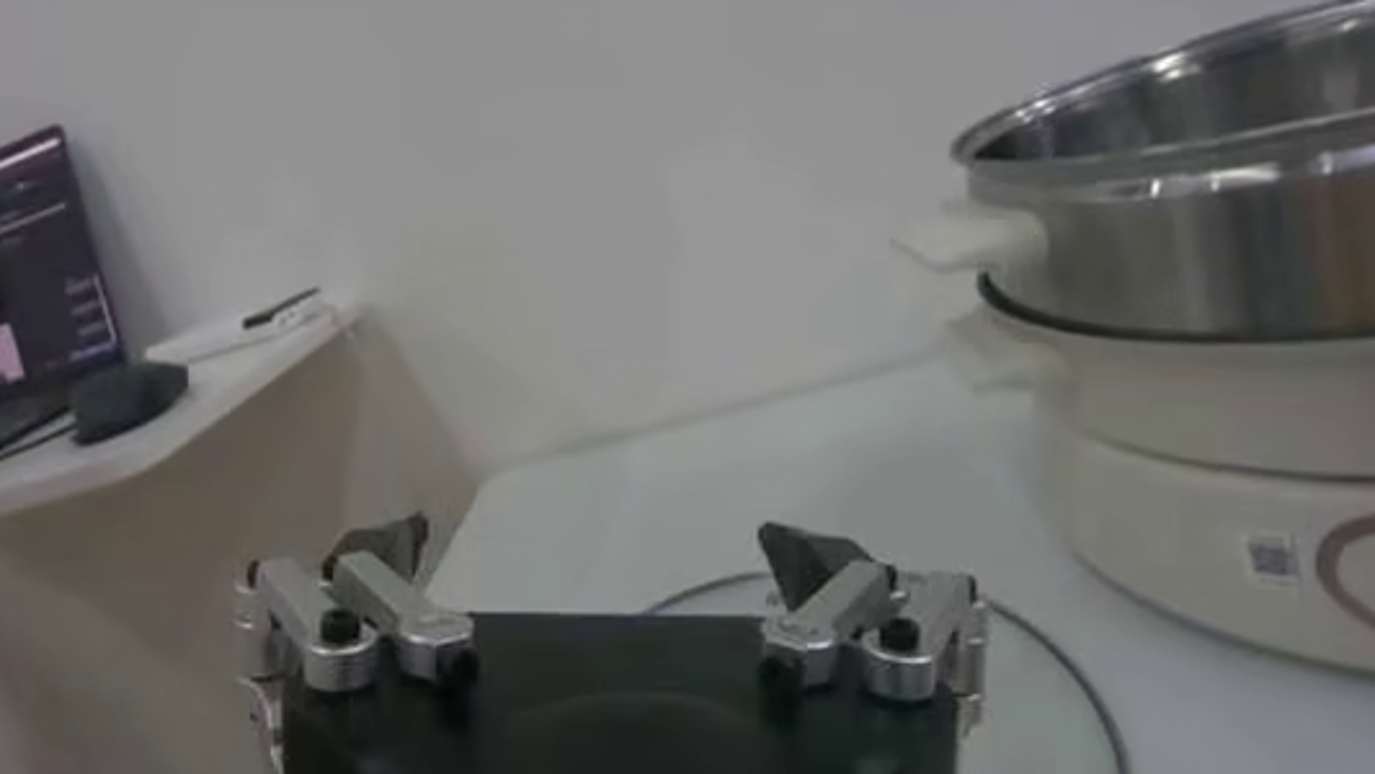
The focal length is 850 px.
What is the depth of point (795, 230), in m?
0.728
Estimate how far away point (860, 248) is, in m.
0.722
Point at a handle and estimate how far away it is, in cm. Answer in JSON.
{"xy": [976, 236], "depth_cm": 37.0}
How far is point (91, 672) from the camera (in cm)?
101.8
